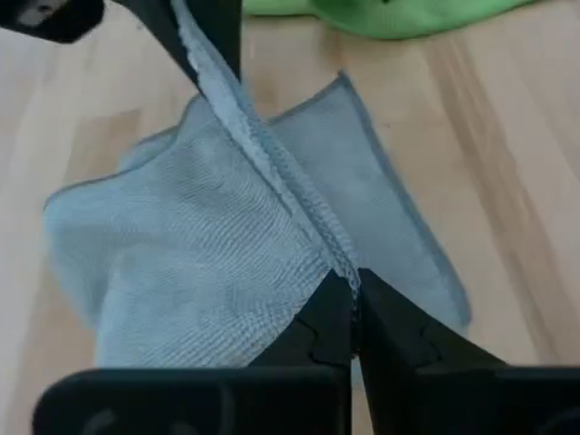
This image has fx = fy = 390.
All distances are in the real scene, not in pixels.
direct distance the spot at (365, 195)–the spot at (7, 36): 357 mm
the spot at (7, 36) camera distance: 356 mm
3D dist the spot at (309, 34) to the spot at (33, 151): 204 mm
depth reading for the spot at (309, 34): 267 mm
distance the spot at (215, 98) to the spot at (137, 243): 75 mm
